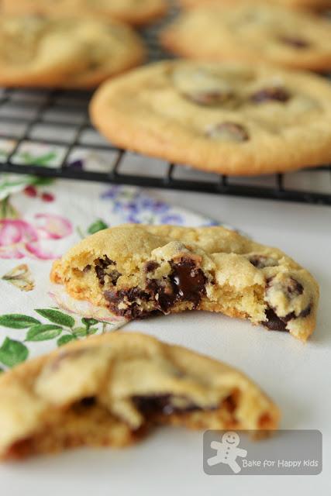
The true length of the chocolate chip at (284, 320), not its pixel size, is 0.014 metres.
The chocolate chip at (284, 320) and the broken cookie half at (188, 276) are 0.029 metres apart.
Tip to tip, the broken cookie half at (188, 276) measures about 0.073 metres.
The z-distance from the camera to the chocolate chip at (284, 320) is 0.277 metres.
